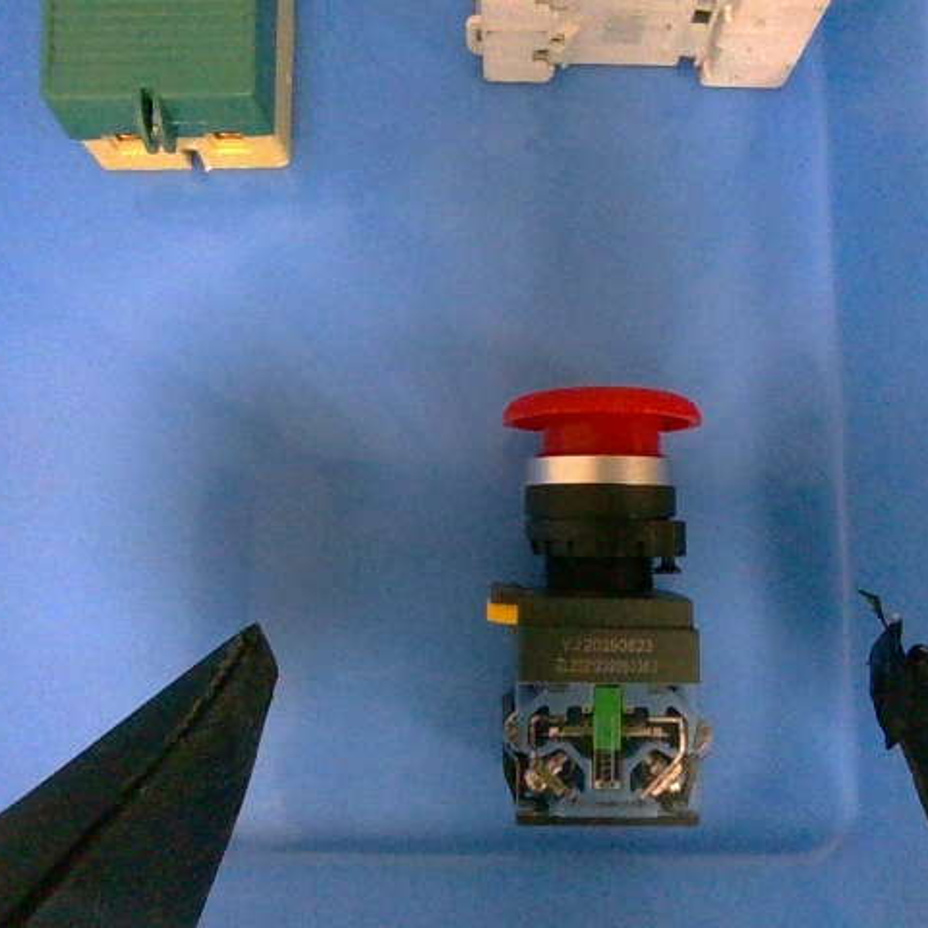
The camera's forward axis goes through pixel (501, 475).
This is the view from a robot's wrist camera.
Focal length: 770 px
What translation, in inches, carries the fingertip point onto the white breaker? Express it along the camera axes: x right, y down, z forward.
Answer:
(1.0, -4.8, 2.9)
To reach the button, what x, y, z offset in inches should be added to the fingertip position? Axes are the camera's: x right, y down, z forward.
Answer:
(0.3, 0.0, 1.3)
